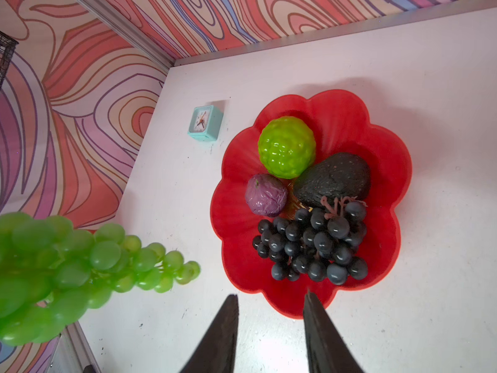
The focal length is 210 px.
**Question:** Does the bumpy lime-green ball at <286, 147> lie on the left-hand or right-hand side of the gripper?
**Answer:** right

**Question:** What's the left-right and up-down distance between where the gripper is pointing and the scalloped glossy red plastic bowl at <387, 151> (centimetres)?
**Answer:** 11.7 to the right; 2.0 up

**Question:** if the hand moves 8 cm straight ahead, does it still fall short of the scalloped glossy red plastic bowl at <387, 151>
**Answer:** Yes.

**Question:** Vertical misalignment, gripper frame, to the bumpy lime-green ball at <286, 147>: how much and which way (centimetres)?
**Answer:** 1.4 up

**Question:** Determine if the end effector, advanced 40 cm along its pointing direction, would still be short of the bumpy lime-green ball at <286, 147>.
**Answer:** No.

